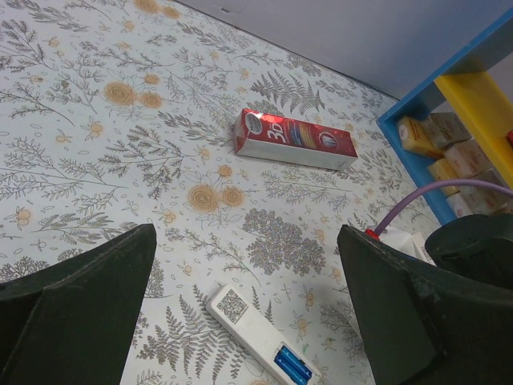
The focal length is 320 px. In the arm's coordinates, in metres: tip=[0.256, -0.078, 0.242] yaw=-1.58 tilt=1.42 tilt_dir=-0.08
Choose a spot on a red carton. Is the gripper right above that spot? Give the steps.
Red carton: pixel (266, 136)
Going straight down, the gripper lands at: (154, 309)
Gap right in the picture ≈ 0.112 m
Gap up in the picture ≈ 0.237 m
Picture right, in the arm's axes = (cos(yaw), sin(yaw)) = (cos(-1.58), sin(-1.58)) = (-0.009, -1.000)
Picture up, in the arm's axes = (-sin(yaw), cos(yaw)) = (1.000, -0.009)
Move = gap right · picture right + gap up · picture up = 0.112 · (-0.009, -1.000) + 0.237 · (1.000, -0.009) = (0.236, -0.114) m
Target = tip + move = (0.256, -0.078) + (0.236, -0.114) = (0.492, -0.192) m
Distance to move = √(0.236² + (-0.114)²) = 0.262 m
Lined up (within 0.02 m)? 0.262 ≥ 0.02, so no
